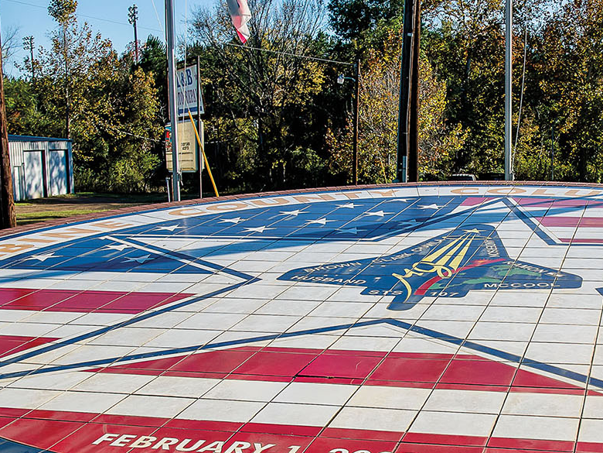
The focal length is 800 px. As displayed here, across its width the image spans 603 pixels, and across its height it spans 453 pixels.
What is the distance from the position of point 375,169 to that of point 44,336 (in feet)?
108

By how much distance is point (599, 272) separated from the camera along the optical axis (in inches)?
327

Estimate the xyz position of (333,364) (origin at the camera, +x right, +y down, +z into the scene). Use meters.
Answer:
(0.27, 1.11, 6.45)

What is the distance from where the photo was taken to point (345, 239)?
10.8m

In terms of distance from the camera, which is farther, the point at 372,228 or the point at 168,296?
the point at 372,228

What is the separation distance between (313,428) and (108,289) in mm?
4502

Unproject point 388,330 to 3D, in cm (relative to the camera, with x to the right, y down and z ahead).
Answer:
(79, 94, 716)

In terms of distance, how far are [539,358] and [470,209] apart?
250 inches

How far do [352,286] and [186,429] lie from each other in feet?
11.4

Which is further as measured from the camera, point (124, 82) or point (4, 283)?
point (124, 82)

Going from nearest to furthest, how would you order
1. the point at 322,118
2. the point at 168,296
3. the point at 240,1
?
the point at 168,296, the point at 240,1, the point at 322,118

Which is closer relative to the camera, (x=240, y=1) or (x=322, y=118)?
(x=240, y=1)

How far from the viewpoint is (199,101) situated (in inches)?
793

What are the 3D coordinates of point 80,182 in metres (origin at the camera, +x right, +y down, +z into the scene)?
(-13.51, -2.68, 53.90)

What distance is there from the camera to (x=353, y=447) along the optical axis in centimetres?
493

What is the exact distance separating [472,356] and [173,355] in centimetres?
252

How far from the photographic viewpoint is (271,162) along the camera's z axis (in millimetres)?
50723

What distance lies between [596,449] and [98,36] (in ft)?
182

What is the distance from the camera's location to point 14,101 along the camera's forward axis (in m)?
64.7

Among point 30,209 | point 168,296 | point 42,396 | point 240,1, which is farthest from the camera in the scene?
point 30,209

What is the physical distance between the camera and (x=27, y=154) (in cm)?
4594

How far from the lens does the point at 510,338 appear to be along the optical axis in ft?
21.9

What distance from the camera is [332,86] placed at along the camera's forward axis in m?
50.8
